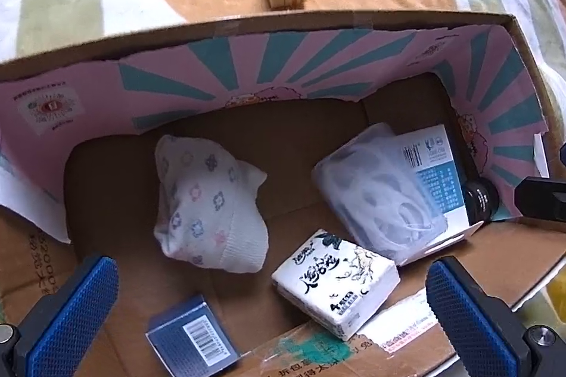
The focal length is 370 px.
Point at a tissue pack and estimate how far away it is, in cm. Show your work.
Pixel: (335, 279)
Edges: (308, 314), (360, 246)
Size in pixels = √((360 − 308)² + (314 − 246)²) = 86 px
Actual size ≈ 5.3 cm
Depth = focal length × actual size ÷ size in pixels = 370 × 5.3 ÷ 86 = 22.8 cm
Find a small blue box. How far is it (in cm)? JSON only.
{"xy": [192, 339], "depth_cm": 20.1}
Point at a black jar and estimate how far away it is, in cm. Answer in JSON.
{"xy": [481, 199], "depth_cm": 26.4}
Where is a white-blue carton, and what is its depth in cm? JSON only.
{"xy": [437, 170], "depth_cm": 25.8}
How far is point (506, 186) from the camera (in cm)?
25.9
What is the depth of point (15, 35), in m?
0.224
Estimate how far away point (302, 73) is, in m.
0.213
